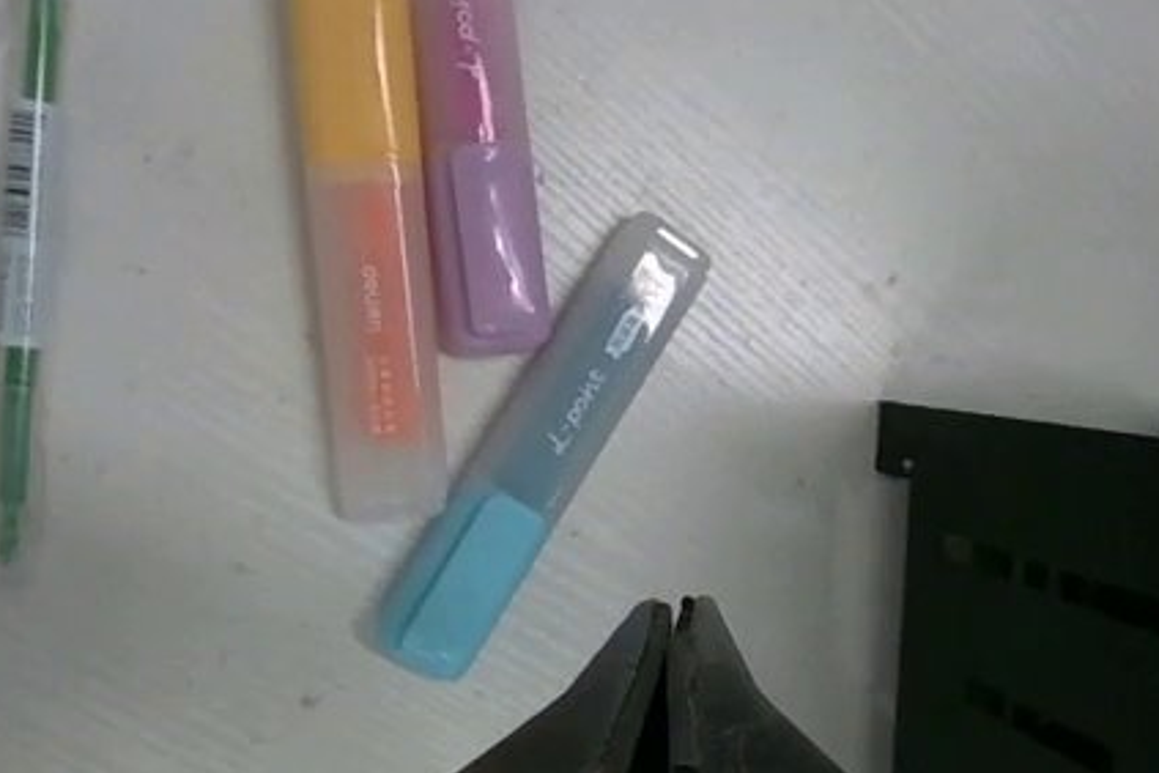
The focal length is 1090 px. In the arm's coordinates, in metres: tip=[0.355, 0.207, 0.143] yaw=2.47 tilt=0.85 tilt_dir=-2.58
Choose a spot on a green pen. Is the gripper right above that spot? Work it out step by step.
Green pen: pixel (31, 171)
Going straight down, the gripper lands at: (534, 533)
Offset right in the image ≈ -0.097 m
Offset up in the image ≈ 0.077 m
Image right, in the arm's axes = (cos(yaw), sin(yaw)) = (cos(2.47), sin(2.47)) = (-0.783, 0.622)
Image up, in the arm's axes = (-sin(yaw), cos(yaw)) = (-0.622, -0.783)
Move = offset right × image right + offset up × image up = -0.097 × (-0.783, 0.622) + 0.077 × (-0.622, -0.783) = (0.028, -0.121) m
New position = tip + move = (0.355, 0.207) + (0.028, -0.121) = (0.383, 0.086) m
Length of the move = √(0.028² + (-0.121)²) = 0.124 m
Lined up (within 0.02 m)? 0.124 ≥ 0.02, so no
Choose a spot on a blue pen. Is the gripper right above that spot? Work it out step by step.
Blue pen: pixel (475, 555)
Going straight down, the gripper lands at: (534, 533)
Offset right in the image ≈ -0.013 m
Offset up in the image ≈ -0.004 m
Image right, in the arm's axes = (cos(yaw), sin(yaw)) = (cos(2.47), sin(2.47)) = (-0.783, 0.622)
Image up, in the arm's axes = (-sin(yaw), cos(yaw)) = (-0.622, -0.783)
Move = offset right × image right + offset up × image up = -0.013 × (-0.783, 0.622) + (-0.004) × (-0.622, -0.783) = (0.013, -0.005) m
New position = tip + move = (0.355, 0.207) + (0.013, -0.005) = (0.368, 0.202) m
Length of the move = √(0.013² + (-0.005)²) = 0.014 m
Lined up (within 0.02 m)? 0.014 < 0.02, so yes
